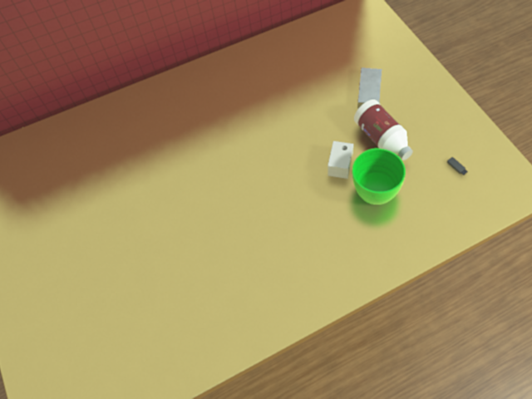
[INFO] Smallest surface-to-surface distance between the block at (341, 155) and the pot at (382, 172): 1.4 centimeters
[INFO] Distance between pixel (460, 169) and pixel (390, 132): 17.6 centimeters
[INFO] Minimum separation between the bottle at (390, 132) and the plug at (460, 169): 8.3 centimeters
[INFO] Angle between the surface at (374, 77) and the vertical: 90 deg
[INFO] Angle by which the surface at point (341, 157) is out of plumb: 90 deg
